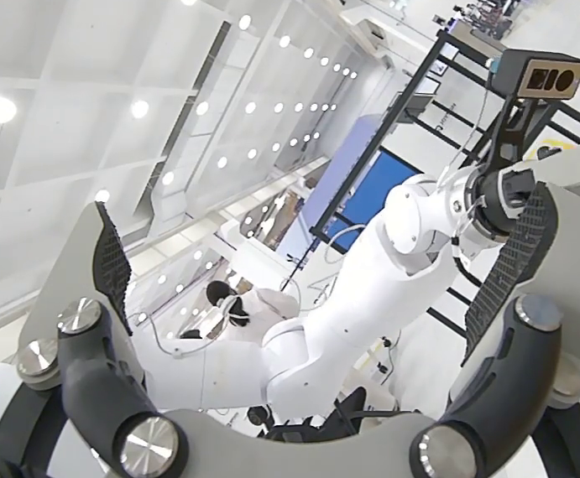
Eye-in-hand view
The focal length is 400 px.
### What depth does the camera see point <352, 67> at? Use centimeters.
approximately 609.6cm

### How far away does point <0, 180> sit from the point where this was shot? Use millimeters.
approximately 3849mm

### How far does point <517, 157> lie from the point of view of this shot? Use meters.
approximately 0.338m

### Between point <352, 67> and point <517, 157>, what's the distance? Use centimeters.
approximately 638.0cm

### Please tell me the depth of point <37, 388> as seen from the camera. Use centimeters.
approximately 8.8cm

